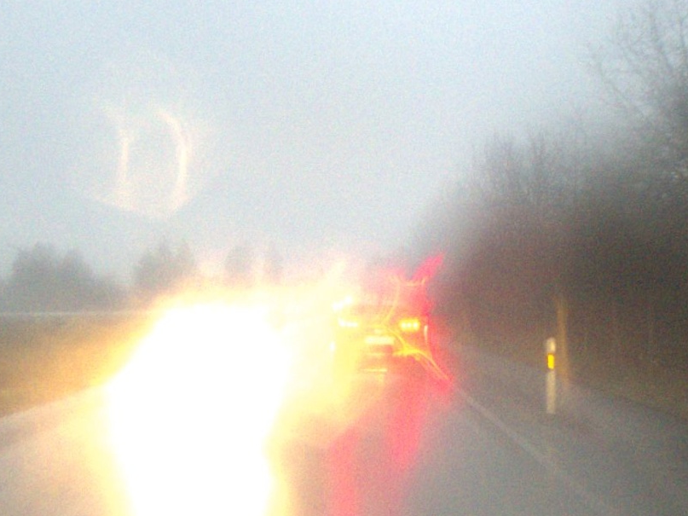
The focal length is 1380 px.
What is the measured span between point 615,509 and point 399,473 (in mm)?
14079

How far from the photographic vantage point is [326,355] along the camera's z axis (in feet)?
80.2

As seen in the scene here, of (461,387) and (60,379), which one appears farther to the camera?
(60,379)

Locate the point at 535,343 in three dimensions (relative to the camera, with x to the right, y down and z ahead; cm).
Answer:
(282, 119, 2010)

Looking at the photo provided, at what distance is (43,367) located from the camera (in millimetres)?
27819

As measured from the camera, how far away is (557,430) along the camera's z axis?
1984 cm

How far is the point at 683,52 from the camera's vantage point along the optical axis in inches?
1449

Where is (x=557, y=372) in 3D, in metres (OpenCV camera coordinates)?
(3.12, 1.59, 20.03)

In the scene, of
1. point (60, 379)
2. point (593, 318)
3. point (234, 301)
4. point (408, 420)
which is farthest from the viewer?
point (234, 301)

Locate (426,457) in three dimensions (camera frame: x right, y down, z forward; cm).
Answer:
(147, 338, 2435)

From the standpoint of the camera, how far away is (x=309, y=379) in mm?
24436

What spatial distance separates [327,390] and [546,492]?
5589 mm

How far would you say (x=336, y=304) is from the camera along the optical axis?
24.6m

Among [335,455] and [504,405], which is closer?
[504,405]

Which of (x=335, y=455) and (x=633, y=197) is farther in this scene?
(x=633, y=197)

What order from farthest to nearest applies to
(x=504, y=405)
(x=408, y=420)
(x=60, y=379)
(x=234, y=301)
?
(x=234, y=301), (x=60, y=379), (x=408, y=420), (x=504, y=405)

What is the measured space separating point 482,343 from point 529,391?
408 cm

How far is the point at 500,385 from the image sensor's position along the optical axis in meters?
20.3

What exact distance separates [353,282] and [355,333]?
33.6 inches

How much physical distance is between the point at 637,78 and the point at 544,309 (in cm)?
1944

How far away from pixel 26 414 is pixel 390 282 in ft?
23.0

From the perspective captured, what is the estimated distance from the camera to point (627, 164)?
33.2 metres

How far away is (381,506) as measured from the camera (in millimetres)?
24176
